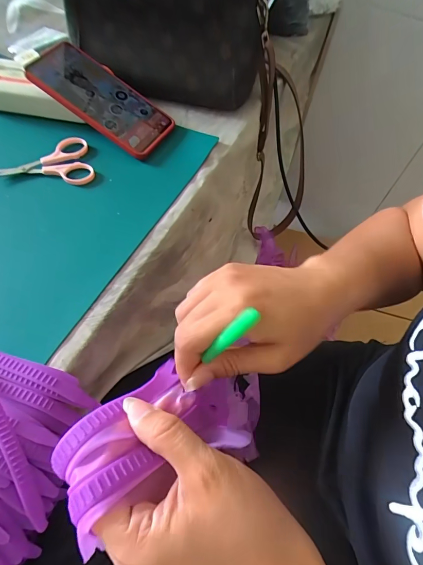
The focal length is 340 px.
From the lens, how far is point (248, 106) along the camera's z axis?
0.46 metres

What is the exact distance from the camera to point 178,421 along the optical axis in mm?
193

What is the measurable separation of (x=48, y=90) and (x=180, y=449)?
405 millimetres

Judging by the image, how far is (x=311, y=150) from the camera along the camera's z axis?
851 millimetres

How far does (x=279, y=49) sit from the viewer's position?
0.54m

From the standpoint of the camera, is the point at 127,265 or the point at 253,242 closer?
the point at 127,265

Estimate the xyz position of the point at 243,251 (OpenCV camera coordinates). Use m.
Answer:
(0.071, -0.068, 0.760)

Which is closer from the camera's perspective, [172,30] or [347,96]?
[172,30]

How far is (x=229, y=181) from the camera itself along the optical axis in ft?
1.47

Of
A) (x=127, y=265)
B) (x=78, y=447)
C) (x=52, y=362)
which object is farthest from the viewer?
(x=127, y=265)

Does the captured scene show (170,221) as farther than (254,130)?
No

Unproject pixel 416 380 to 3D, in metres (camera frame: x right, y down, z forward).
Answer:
(0.137, 0.066, 0.231)

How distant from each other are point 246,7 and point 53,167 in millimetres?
283

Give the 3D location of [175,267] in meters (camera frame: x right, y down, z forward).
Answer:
(-0.043, -0.017, 0.411)

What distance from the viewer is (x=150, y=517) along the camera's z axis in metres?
0.17

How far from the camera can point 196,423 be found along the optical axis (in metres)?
0.22

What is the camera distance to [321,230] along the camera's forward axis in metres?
0.99

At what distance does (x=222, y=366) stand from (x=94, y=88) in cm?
36.6

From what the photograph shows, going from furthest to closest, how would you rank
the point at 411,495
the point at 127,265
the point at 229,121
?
the point at 229,121 > the point at 127,265 > the point at 411,495

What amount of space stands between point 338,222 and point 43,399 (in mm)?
901

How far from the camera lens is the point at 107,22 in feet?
1.32

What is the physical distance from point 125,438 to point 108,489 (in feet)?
0.09

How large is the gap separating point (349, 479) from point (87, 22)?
0.57m
